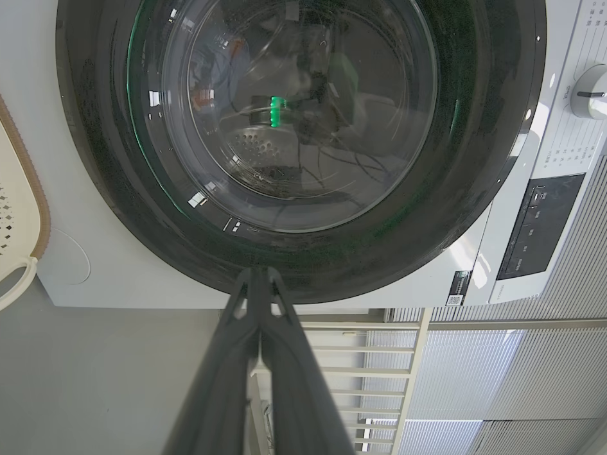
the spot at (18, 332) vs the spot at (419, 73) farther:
The spot at (18, 332)
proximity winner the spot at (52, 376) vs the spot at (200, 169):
The spot at (200, 169)
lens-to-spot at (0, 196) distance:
32.7 cm
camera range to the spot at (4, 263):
30.7 cm
